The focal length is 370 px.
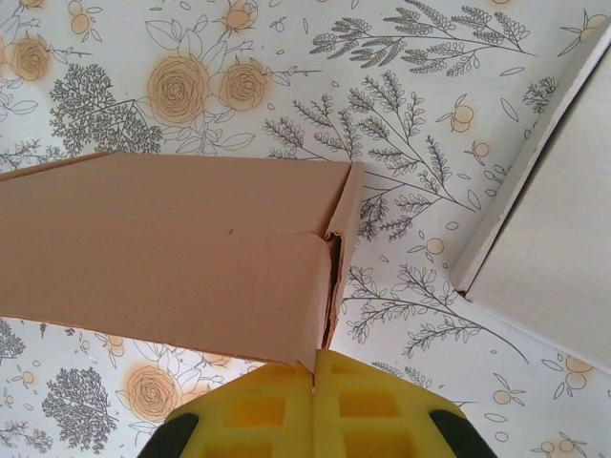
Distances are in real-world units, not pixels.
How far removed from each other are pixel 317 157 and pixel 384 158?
0.120 ft

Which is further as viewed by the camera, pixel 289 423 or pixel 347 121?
pixel 347 121

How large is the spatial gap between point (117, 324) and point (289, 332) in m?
0.037

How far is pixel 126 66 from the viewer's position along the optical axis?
225 mm

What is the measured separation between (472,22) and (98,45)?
0.216m

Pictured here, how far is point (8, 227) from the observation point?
108mm

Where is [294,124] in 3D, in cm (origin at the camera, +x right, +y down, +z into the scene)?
(-0.8, -5.8, 20.8)

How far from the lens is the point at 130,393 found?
248 mm

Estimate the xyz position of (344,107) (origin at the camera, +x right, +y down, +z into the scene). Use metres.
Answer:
(0.019, -0.066, 0.202)

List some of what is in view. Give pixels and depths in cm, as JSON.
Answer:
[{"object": "flat white board", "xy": [563, 239], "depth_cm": 16.0}, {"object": "box", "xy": [162, 248], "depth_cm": 9.7}]

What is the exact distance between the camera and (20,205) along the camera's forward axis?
0.120 m

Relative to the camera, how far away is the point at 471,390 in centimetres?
20.3

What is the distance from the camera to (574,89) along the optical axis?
0.503ft

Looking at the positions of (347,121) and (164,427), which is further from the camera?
(347,121)

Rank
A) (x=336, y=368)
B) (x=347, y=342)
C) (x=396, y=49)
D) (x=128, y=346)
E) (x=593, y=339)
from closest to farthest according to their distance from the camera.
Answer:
(x=336, y=368)
(x=593, y=339)
(x=396, y=49)
(x=347, y=342)
(x=128, y=346)

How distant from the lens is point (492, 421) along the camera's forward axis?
0.664 ft

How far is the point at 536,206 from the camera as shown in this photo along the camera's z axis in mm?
160
